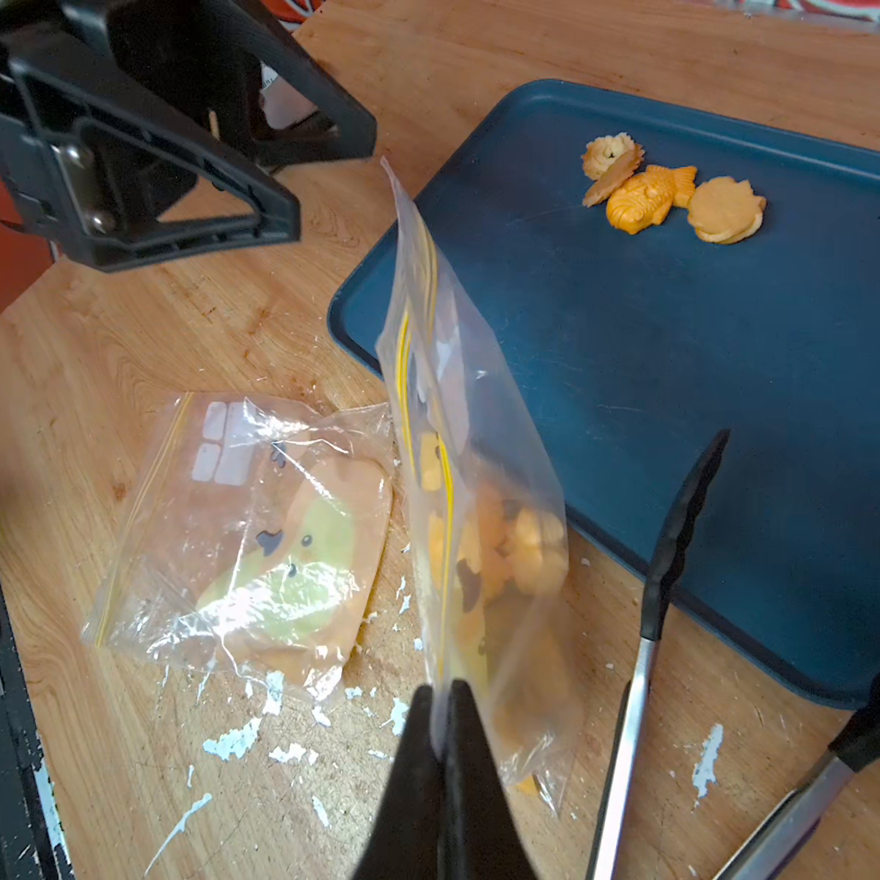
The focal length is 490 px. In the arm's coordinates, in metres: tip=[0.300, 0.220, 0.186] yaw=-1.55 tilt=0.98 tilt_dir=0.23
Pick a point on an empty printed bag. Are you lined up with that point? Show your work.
Empty printed bag: pixel (249, 533)
Going straight down, the gripper lands at: (547, 710)
Error right in the image: about -0.192 m
Error up in the image: about 0.097 m
Image right, in the arm's axes = (cos(yaw), sin(yaw)) = (cos(-1.55), sin(-1.55)) = (0.021, -1.000)
Image up, in the arm's axes = (-sin(yaw), cos(yaw)) = (1.000, 0.021)
Move = error right * image right + error up * image up = -0.192 * (0.021, -1.000) + 0.097 * (1.000, 0.021) = (0.093, 0.194) m
New position = tip + move = (0.300, 0.220) + (0.093, 0.194) = (0.393, 0.414) m
Length of the move = sqrt(0.093^2 + 0.194^2) = 0.215 m
Lined up (within 0.02 m)? 0.215 >= 0.02, so no
